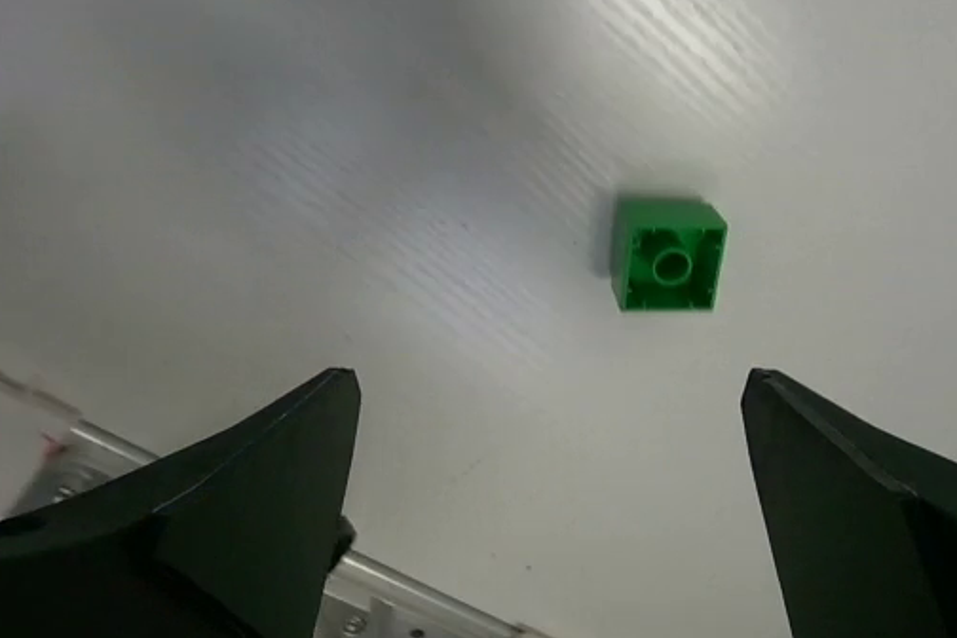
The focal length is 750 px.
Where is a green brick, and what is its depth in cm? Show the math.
Pixel: (669, 242)
Endpoints: (669, 198), (669, 310)
Apparent size = 310 - 198 = 112 px
Physical size ≈ 3.7 cm
Depth = focal length · physical size / apparent size = 750 · 3.7 / 112 = 24.8 cm
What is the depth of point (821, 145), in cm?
24.7
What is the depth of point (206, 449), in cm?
9.8
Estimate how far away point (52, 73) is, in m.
0.21
